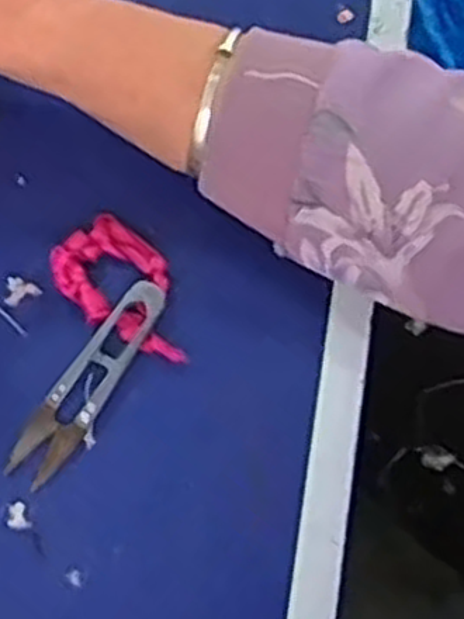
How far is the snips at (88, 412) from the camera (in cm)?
42.9
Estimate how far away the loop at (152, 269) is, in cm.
43.7
